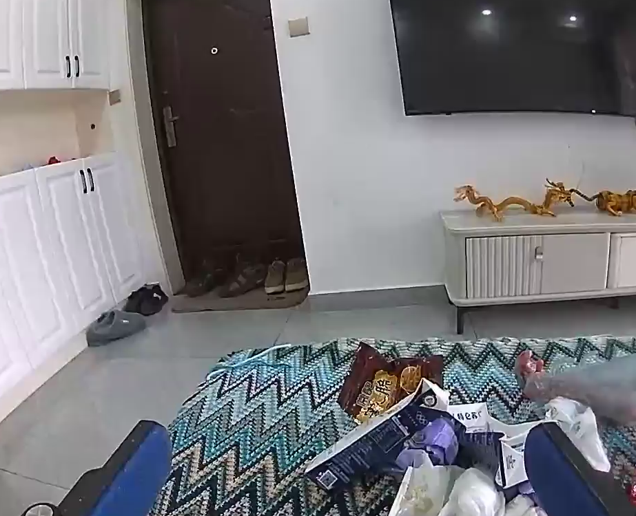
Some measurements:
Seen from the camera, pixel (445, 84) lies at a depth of 1.5 m.
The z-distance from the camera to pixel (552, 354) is 0.5 m.
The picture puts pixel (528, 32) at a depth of 1.4 m.
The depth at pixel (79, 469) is 1.1 m.
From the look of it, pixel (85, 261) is 2.0 m from the camera.
